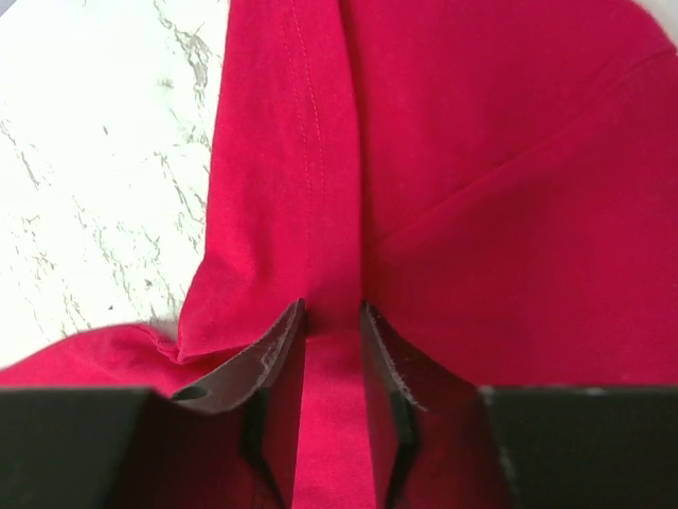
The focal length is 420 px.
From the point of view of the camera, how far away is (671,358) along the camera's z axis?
111 mm

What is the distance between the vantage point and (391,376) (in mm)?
82

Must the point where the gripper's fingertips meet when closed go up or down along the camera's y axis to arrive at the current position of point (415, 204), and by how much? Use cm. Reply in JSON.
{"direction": "up", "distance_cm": 3.8}

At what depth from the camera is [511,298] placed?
0.416 ft

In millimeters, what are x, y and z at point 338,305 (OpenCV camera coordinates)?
(1, 18, 150)

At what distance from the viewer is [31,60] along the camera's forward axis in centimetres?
23.3

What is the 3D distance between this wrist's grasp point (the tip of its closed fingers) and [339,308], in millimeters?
3

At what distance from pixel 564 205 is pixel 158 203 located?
0.17 meters

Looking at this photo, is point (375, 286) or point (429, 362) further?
point (375, 286)

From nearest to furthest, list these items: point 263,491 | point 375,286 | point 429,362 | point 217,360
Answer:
point 263,491 → point 429,362 → point 375,286 → point 217,360

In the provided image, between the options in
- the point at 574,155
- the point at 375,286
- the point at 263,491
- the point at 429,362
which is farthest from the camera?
the point at 375,286

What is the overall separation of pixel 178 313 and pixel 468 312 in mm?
142

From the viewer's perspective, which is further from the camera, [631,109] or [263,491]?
[631,109]

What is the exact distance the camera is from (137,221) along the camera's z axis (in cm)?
21.1

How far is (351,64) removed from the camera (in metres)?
0.14

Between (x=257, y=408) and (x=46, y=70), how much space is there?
0.26 metres

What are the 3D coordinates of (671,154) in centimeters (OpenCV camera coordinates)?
(8.6, -2.6, 10.6)

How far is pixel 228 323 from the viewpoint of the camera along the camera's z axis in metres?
0.17

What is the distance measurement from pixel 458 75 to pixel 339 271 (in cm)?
7.4

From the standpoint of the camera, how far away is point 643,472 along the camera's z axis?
0.097ft

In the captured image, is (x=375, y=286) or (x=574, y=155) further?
(x=375, y=286)

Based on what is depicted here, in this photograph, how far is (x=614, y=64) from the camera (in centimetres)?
10.9

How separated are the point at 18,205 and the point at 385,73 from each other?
0.25 metres

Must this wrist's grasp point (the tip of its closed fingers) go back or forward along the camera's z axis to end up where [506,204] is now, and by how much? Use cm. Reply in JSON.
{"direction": "back", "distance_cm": 2.5}

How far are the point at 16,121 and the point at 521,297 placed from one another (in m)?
0.29

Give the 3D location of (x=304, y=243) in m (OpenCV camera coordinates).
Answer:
(-0.012, -0.005, 0.156)

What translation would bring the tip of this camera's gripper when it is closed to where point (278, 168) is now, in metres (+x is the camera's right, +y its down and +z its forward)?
(-0.021, -0.054, 0.009)
